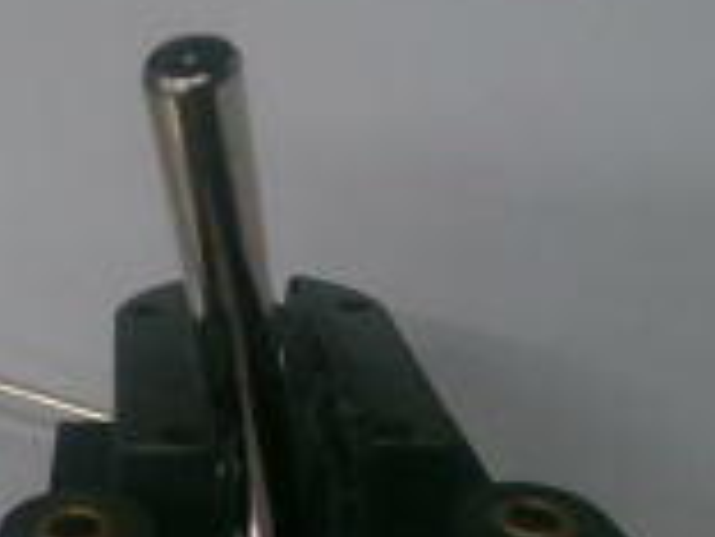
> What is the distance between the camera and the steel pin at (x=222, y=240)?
81 mm
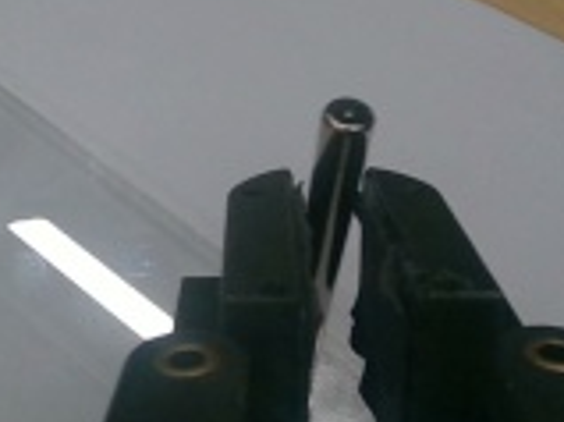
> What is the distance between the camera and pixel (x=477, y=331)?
74 mm
